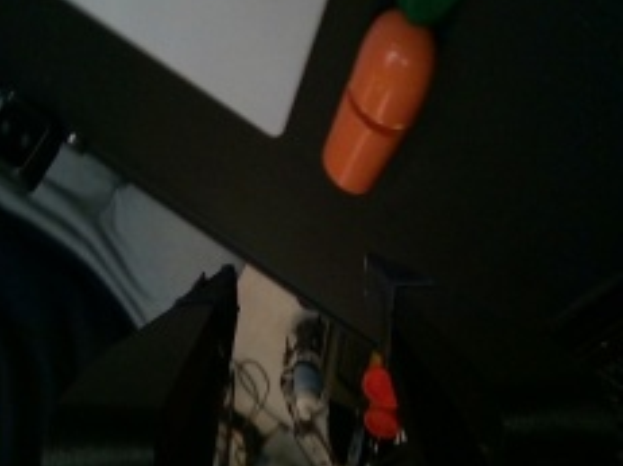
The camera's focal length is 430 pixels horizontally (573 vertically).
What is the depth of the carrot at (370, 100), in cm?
20.6
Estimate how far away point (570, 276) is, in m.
0.244
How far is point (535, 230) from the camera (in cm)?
23.8
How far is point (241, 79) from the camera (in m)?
0.249
